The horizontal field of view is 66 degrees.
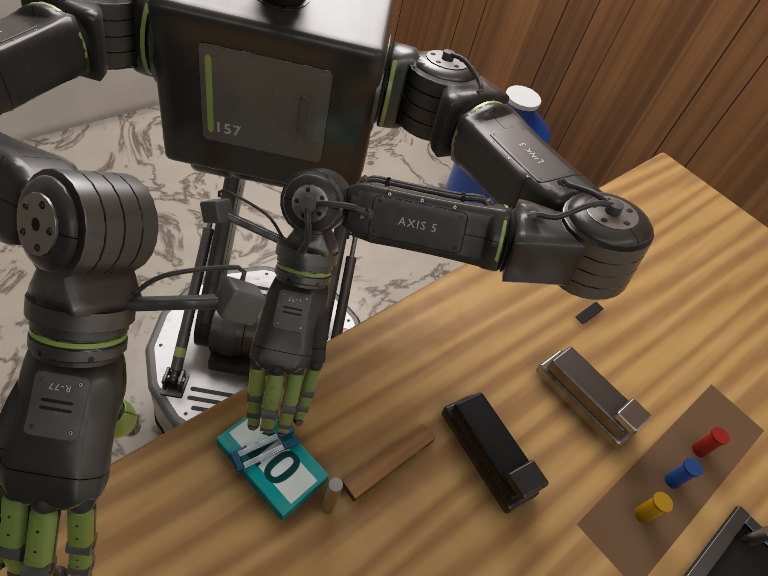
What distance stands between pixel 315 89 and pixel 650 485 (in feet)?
2.32

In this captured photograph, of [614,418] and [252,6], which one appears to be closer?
[252,6]

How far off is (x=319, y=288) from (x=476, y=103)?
301 millimetres

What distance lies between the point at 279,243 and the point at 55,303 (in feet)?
0.91

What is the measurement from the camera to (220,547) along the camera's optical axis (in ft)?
2.24

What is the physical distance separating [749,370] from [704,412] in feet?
0.49

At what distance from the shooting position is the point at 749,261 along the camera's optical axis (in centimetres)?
119.2

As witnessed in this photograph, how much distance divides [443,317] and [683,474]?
402 mm

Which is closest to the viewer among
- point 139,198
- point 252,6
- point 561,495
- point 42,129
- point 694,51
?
point 139,198

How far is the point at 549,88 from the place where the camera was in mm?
2063

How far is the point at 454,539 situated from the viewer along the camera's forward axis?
74.0cm

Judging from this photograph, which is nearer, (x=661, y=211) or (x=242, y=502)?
(x=242, y=502)

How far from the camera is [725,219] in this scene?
1264 mm

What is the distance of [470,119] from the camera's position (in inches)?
27.77

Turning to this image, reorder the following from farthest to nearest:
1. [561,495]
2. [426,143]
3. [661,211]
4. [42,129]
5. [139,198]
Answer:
[426,143]
[42,129]
[661,211]
[561,495]
[139,198]

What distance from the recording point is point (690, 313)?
1.07 metres

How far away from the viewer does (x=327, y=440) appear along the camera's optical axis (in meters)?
0.79

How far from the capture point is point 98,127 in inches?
83.24

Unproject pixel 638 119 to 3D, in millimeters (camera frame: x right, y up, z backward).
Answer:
(797, 528, -1864)

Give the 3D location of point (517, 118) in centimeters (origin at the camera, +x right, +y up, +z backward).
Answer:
(16.2, 20.5, -72.0)

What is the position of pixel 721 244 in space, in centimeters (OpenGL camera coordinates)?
(68.6, 8.8, -120.9)

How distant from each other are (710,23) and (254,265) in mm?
1459

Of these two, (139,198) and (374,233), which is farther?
(374,233)
